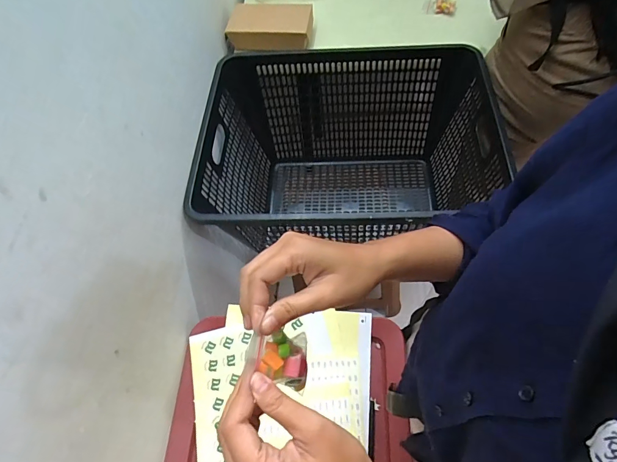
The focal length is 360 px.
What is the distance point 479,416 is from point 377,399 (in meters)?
0.353

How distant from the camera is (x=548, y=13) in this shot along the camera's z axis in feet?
1.686

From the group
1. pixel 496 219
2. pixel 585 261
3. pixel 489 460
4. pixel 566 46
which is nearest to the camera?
pixel 585 261

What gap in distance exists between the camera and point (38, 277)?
34.6cm

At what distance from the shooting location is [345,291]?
25.5cm

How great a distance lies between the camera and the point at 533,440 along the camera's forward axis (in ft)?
0.652

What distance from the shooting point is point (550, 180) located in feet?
0.799

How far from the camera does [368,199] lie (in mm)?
975

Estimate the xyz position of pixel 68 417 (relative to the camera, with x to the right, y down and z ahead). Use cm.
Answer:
(-23.9, 18.8, 37.7)

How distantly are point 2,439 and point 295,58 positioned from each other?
2.514 feet

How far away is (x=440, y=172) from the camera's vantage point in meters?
0.916

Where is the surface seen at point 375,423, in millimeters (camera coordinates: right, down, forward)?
(106, 304, 553)

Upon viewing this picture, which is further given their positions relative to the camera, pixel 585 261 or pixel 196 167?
pixel 196 167

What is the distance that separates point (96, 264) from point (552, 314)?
0.440 metres

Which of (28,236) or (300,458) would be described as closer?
(300,458)

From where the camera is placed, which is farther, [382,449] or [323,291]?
[382,449]

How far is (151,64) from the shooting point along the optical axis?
54.0 cm

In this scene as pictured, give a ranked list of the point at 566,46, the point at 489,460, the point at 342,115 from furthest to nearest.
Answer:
1. the point at 342,115
2. the point at 566,46
3. the point at 489,460

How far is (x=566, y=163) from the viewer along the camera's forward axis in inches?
9.10

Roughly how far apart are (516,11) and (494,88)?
182 millimetres

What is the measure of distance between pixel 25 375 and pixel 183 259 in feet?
1.008

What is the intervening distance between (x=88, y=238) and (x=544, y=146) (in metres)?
0.450

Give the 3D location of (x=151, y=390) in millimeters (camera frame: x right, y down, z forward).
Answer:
(-220, 227, 522)
